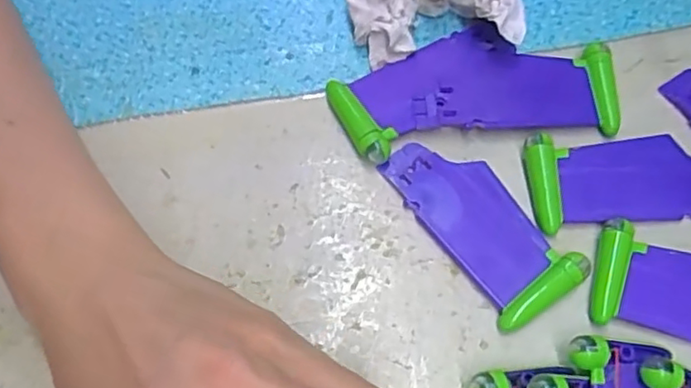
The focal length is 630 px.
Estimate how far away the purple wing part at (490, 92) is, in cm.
28.0
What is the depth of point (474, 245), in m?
0.256
